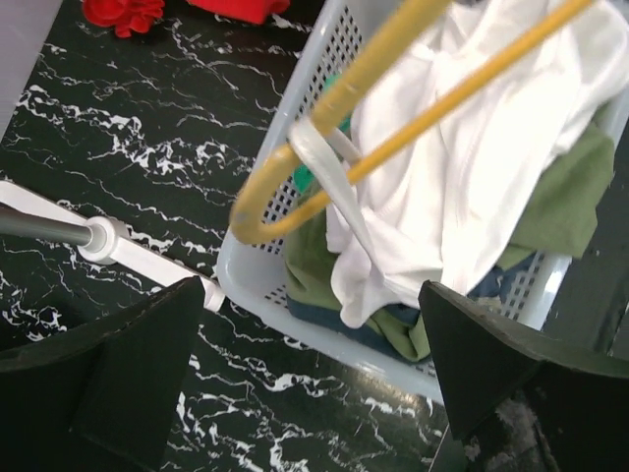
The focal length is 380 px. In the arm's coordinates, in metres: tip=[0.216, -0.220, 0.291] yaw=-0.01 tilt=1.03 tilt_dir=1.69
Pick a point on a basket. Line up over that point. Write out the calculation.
Basket: at (252, 270)
Spot straight below the gripper: (346, 292)
Error right in the picture ~ -0.101 m
Error up in the picture ~ 0.022 m
Picture right, in the arm's axes = (cos(yaw), sin(yaw)) = (cos(-0.01), sin(-0.01)) = (1.000, -0.010)
Picture up, in the arm's axes = (-sin(yaw), cos(yaw)) = (0.010, 1.000)
Move = error right * picture right + error up * picture up = -0.101 * (1.000, -0.010) + 0.022 * (0.010, 1.000) = (-0.101, 0.023) m
Goal = tip + move = (0.216, -0.220) + (-0.101, 0.023) = (0.115, -0.197) m
Length of the move = sqrt((-0.101)**2 + 0.023**2) = 0.104 m
Lined up to begin with (within 0.02 m)? 0.104 >= 0.02, so no
